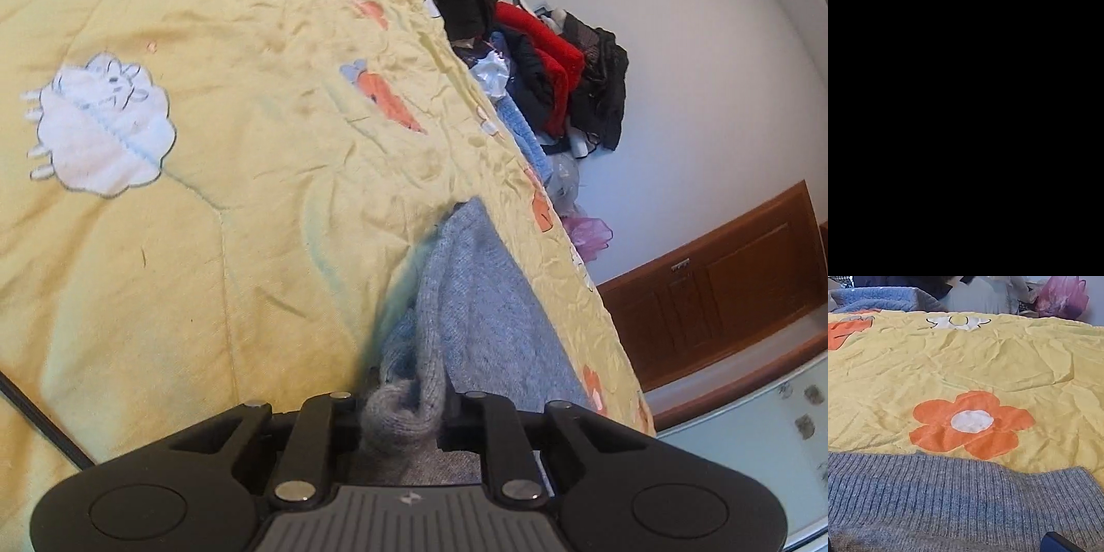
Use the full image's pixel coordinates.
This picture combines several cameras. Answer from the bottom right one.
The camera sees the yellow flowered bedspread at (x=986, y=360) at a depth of 14 in.
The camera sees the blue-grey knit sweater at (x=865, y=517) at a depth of 6 in.
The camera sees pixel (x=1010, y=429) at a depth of 10 in.
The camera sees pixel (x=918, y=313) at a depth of 23 in.
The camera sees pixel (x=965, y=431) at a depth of 10 in.
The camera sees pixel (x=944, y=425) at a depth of 10 in.
